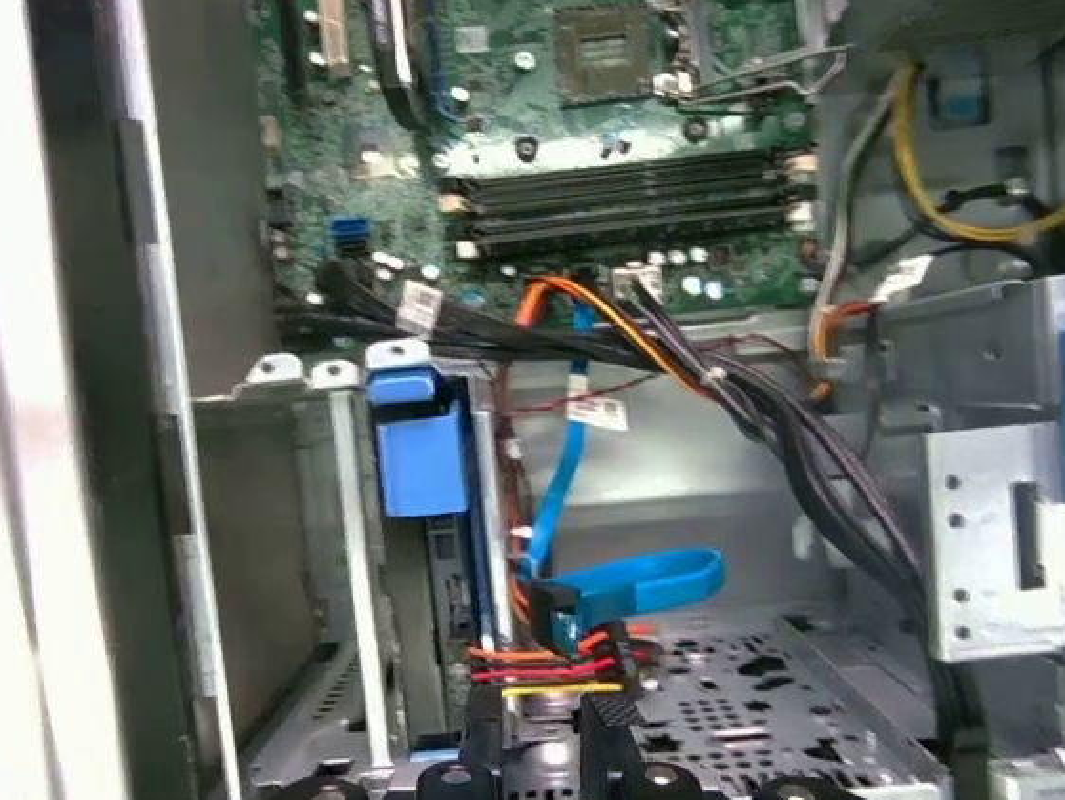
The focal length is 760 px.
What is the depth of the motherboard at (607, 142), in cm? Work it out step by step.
Real size ≈ 24.5 cm
Opposite edges: (264, 142), (812, 142)
Size in the image = 812 - 264 = 548 px
Depth = focal length × real size / size in the image = 760 × 24.5 / 548 = 34.0 cm
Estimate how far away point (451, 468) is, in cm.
20.7
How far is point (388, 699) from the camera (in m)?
0.217
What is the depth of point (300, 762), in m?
0.228
